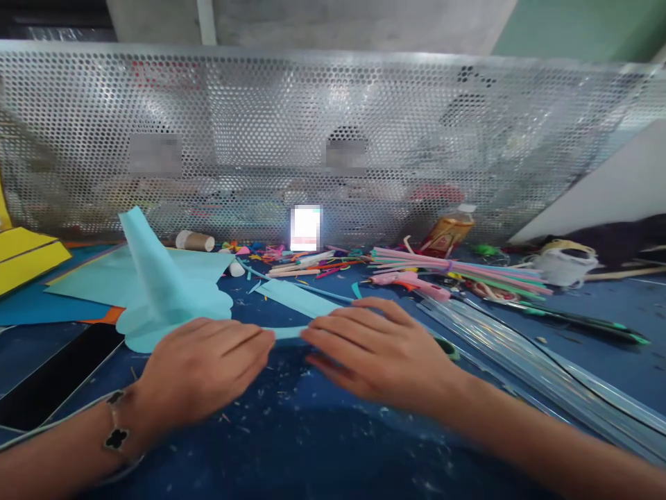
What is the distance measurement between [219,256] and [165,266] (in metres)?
0.218

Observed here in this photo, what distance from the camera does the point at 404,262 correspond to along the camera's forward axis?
0.545 meters

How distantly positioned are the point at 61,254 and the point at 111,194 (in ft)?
2.074

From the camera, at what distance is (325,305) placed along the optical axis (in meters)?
0.408

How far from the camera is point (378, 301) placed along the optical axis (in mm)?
247

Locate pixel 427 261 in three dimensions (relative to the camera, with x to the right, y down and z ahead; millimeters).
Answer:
(194, 32, 549)

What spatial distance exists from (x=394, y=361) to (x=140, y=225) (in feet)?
0.940

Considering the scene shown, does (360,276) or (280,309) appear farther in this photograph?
(360,276)

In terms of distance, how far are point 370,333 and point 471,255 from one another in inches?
23.00

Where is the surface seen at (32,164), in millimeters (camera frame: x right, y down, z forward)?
(-1219, -470, 592)

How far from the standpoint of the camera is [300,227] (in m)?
0.537

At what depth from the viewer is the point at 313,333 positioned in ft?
0.708

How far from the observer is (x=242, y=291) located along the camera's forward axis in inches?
15.58

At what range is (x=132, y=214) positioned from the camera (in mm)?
167

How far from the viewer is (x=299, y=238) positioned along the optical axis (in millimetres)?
538

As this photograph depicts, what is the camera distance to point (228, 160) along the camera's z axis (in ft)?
3.092

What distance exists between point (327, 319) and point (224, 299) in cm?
21.9

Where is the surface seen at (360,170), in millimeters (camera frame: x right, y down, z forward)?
(106, -448, 994)

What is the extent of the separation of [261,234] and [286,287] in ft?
0.920

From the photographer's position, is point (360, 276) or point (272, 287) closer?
point (272, 287)
